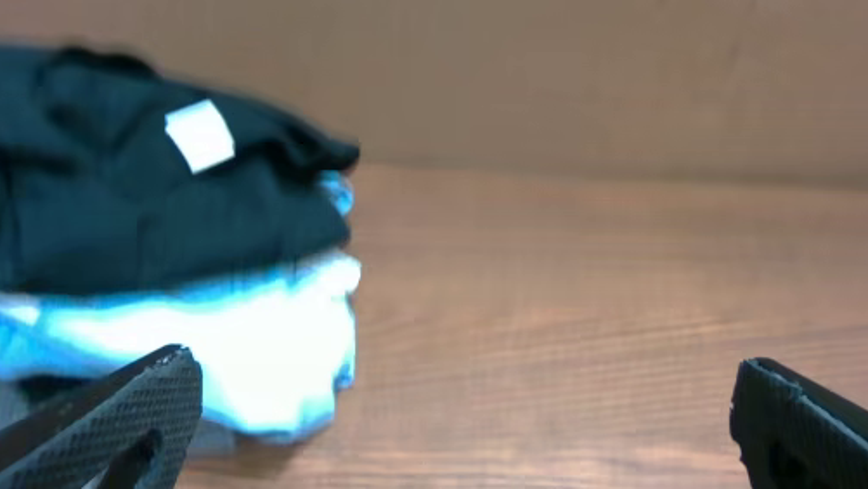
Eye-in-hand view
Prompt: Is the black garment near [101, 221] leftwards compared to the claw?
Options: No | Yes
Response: Yes

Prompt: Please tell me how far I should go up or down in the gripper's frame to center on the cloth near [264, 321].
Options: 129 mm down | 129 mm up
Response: 129 mm down

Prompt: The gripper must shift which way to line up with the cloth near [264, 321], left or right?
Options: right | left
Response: left

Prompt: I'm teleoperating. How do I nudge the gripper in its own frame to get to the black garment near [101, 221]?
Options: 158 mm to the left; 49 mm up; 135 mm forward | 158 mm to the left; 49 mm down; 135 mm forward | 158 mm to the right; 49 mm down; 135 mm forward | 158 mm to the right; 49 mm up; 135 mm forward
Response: 158 mm to the left; 49 mm down; 135 mm forward

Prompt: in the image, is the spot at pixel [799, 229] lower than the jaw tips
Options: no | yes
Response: no

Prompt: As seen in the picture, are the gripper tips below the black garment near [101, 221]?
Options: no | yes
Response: yes

